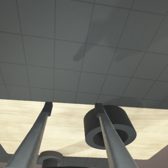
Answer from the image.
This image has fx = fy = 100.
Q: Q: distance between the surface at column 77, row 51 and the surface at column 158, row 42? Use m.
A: 0.122 m
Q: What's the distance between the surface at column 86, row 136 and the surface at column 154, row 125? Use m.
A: 0.200 m
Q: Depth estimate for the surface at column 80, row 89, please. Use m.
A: 0.203 m
